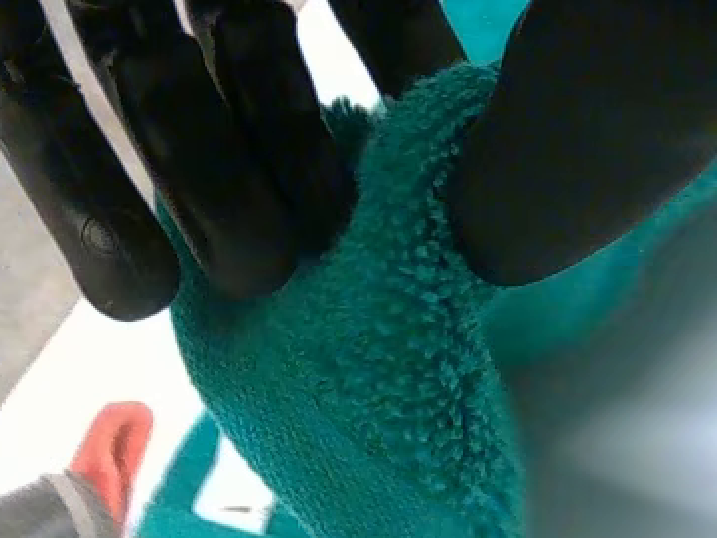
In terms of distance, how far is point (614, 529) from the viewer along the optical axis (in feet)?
0.659

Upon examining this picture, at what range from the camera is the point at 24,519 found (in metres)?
0.349

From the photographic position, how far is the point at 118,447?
15.37 inches

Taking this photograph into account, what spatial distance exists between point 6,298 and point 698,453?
63.0 cm

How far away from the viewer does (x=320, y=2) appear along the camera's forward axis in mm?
797

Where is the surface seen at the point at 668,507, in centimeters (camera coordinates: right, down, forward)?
(7.9, 6.1, 19.7)

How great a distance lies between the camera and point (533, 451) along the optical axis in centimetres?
23.4

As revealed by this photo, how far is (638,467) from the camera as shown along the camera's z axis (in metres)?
0.209

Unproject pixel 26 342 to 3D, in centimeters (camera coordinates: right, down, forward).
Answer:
(-30.1, 6.7, 69.6)

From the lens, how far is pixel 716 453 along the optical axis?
198 millimetres

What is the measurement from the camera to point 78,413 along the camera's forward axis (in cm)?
51.9
